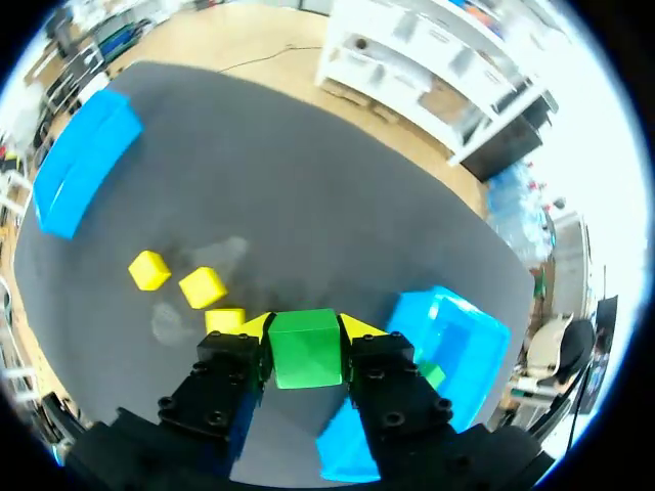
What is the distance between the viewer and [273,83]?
1169 millimetres

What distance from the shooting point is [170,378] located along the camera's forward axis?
0.172 metres

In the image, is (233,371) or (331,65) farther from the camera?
(331,65)

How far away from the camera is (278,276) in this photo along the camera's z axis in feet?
0.720

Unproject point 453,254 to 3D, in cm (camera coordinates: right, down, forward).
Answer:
(19.3, 2.1, 25.6)

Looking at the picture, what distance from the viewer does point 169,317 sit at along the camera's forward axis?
0.190 metres

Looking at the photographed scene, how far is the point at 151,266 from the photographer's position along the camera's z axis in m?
0.173

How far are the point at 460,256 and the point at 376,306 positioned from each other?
150mm

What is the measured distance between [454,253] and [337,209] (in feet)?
0.585

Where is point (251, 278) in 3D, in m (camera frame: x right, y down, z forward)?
(-0.066, 0.041, 0.215)

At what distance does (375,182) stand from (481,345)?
0.275 m

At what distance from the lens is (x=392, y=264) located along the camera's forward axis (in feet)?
0.785

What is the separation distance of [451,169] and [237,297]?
1.508 metres

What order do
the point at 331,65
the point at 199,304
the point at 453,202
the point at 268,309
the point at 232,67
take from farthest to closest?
the point at 232,67 > the point at 331,65 > the point at 453,202 > the point at 268,309 > the point at 199,304

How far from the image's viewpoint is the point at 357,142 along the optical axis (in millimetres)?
271

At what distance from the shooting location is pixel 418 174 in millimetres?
275

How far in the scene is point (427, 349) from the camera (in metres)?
0.216

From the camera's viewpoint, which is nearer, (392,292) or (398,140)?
(392,292)

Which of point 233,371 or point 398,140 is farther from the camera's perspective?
point 398,140

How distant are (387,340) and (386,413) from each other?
0.133 ft

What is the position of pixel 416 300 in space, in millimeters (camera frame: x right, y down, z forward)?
(104, 63, 199)

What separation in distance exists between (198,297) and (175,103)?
12.28 inches

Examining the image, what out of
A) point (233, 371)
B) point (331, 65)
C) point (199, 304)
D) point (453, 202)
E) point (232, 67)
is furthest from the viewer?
point (232, 67)
